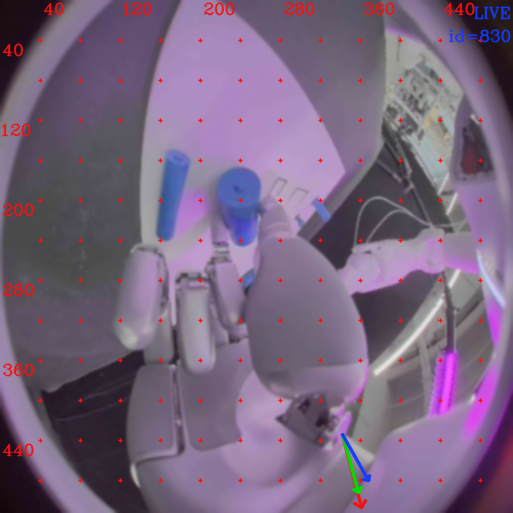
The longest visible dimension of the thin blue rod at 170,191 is 48 mm.
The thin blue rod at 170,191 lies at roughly 71 mm from the camera.
